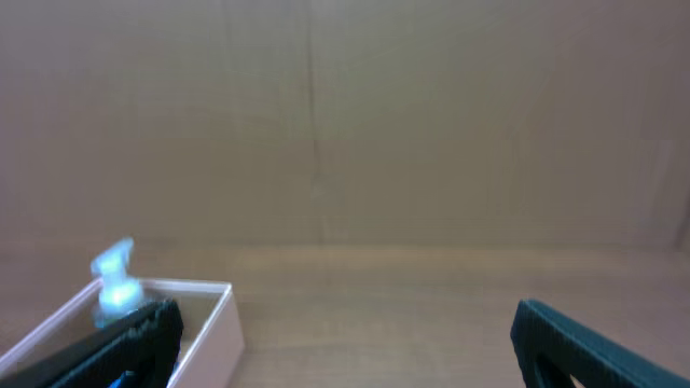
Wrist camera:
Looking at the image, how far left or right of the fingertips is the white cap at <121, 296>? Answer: 24.6cm to the left
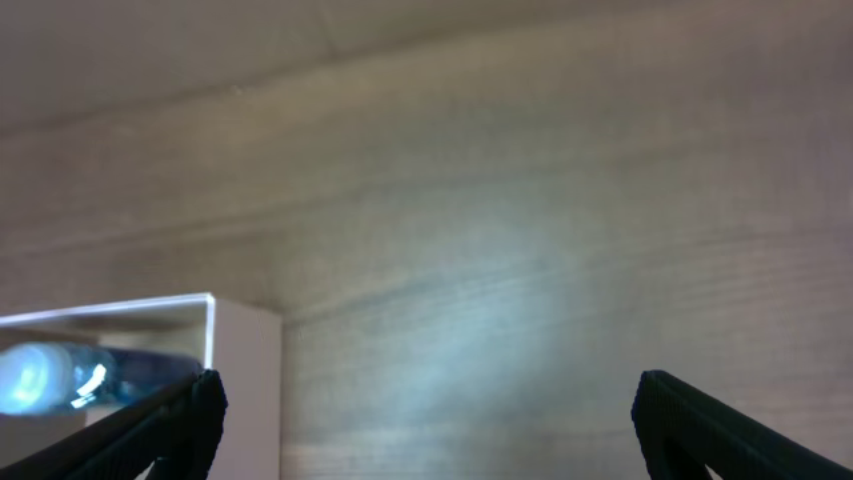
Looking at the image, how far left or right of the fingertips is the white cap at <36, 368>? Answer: 23.8cm to the left
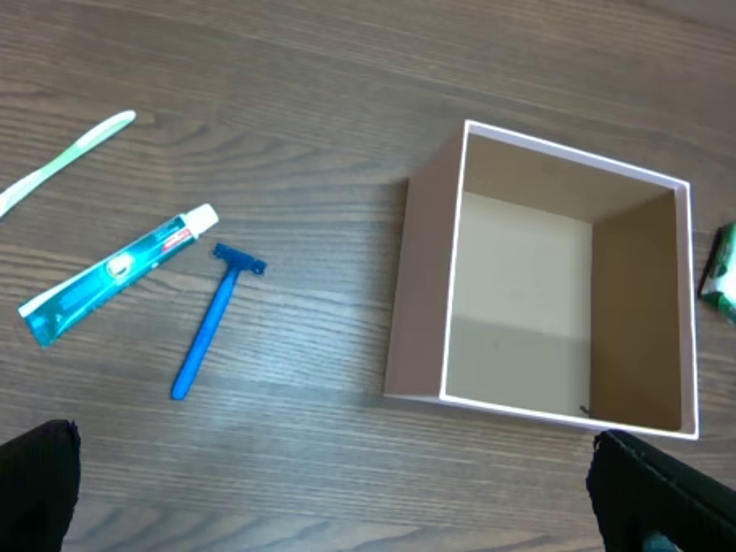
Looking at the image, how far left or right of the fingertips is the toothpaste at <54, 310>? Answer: 19.1cm to the left
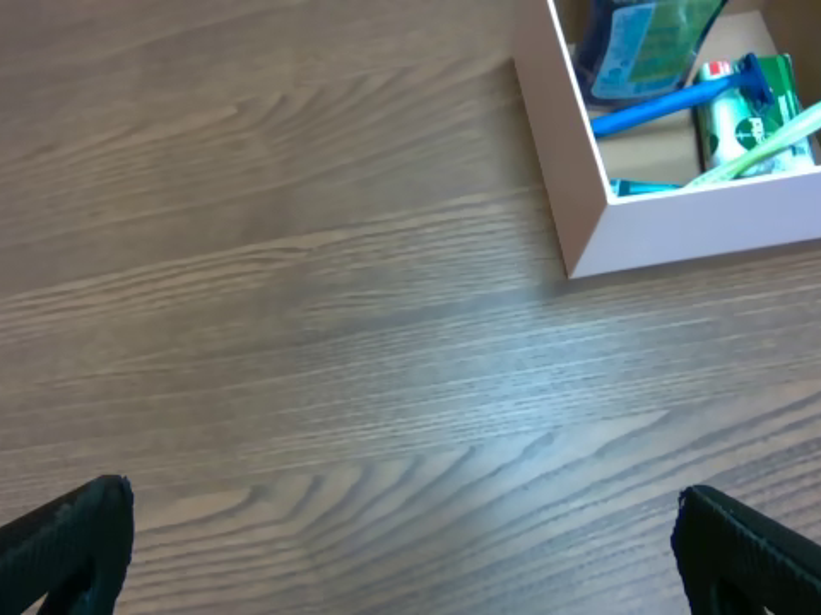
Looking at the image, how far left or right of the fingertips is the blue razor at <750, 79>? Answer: 21.4cm to the right
